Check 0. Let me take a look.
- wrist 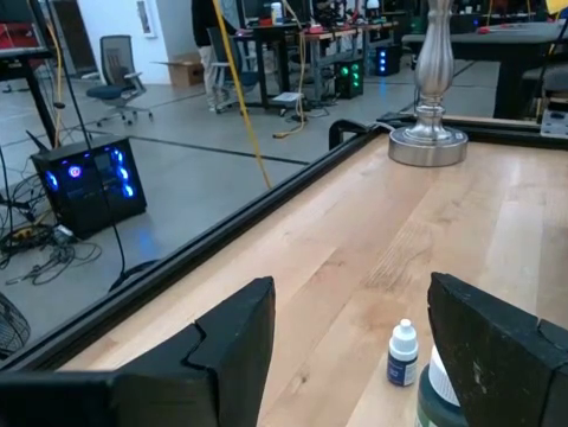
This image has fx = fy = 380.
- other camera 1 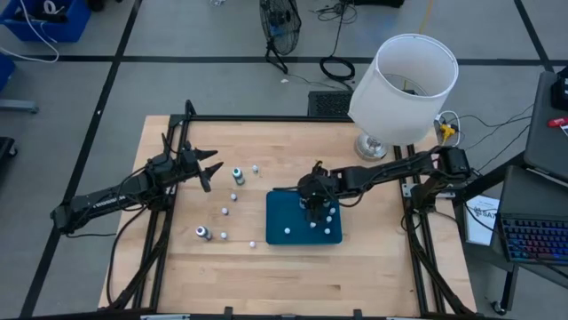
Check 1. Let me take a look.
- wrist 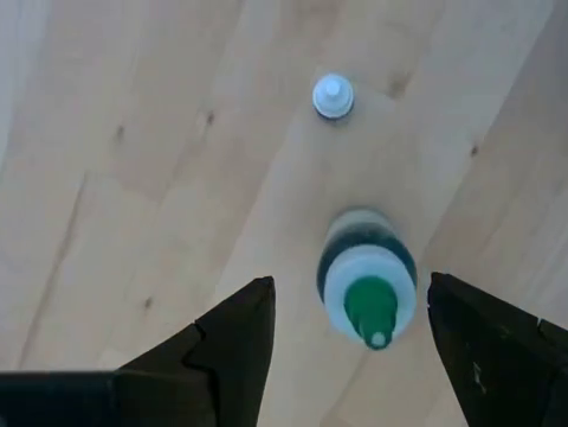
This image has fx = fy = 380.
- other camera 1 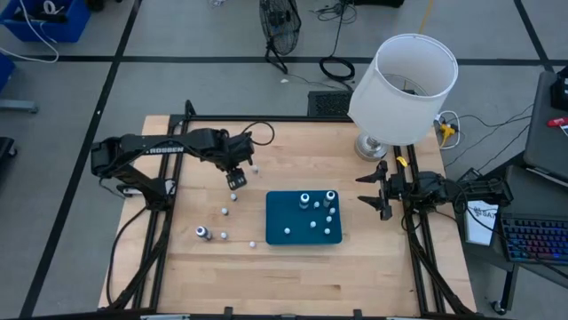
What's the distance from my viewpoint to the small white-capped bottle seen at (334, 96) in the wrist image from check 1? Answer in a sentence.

The range from the camera to the small white-capped bottle seen at (334, 96) in the wrist image from check 1 is 0.17 m.

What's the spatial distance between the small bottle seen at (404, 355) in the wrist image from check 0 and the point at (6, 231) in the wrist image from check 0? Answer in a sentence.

As the crow flies, the small bottle seen at (404, 355) in the wrist image from check 0 to the point at (6, 231) in the wrist image from check 0 is 2.35 m.

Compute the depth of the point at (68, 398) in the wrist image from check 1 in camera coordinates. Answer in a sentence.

Along the camera's viewing axis, the point at (68, 398) in the wrist image from check 1 is 0.04 m out.

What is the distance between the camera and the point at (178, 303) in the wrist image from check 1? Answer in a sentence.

The camera sees the point at (178, 303) in the wrist image from check 1 at a depth of 0.22 m.

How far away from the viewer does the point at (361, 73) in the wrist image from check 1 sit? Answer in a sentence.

The point at (361, 73) in the wrist image from check 1 is at a depth of 0.19 m.

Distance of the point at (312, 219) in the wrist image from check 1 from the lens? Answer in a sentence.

Relative to the camera, the point at (312, 219) in the wrist image from check 1 sits at a depth of 0.20 m.

